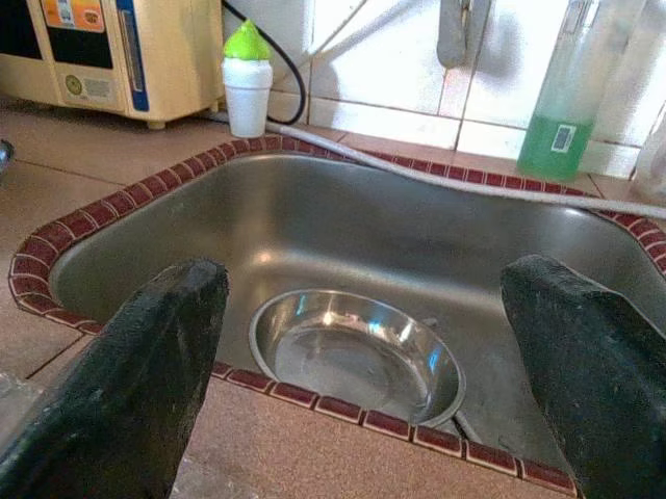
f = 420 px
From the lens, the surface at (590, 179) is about 459 millimetres away.
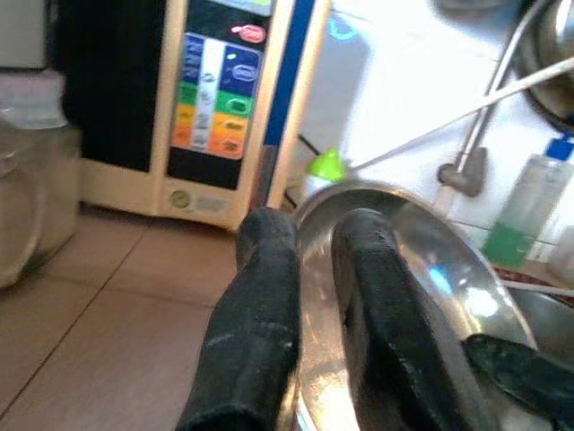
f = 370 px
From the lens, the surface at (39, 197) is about 251 millimetres away.
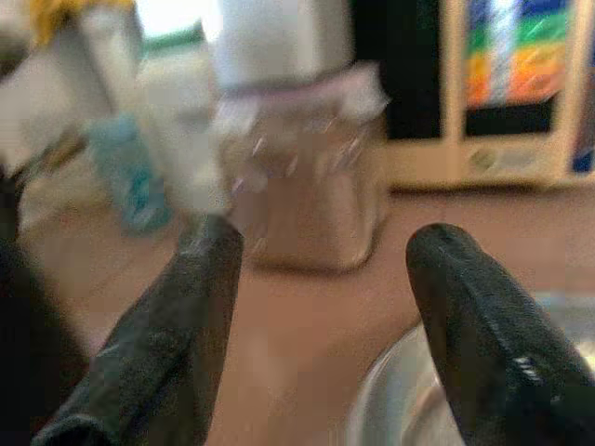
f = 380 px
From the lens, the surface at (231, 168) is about 281 millimetres away.
